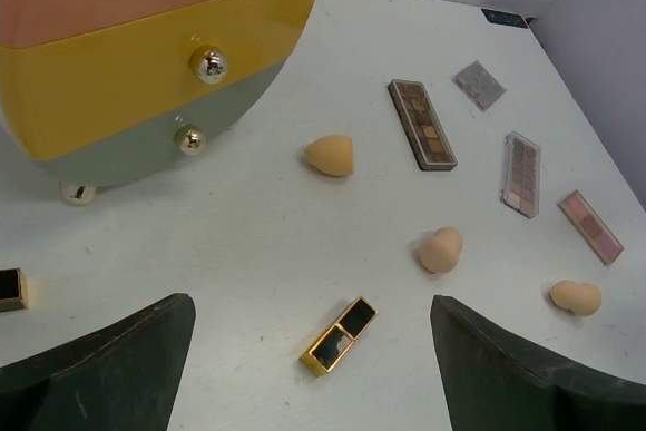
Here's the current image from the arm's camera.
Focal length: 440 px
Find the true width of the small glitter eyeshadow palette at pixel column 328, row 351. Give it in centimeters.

Roughly 2.4 cm

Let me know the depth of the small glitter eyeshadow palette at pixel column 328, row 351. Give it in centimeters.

Roughly 35.2 cm

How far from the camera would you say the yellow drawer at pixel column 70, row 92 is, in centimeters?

Roughly 22.4 cm

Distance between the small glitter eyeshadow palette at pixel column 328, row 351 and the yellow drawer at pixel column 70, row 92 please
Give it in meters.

Roughly 0.245 m

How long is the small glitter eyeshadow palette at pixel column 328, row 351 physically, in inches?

Roughly 3.0 in

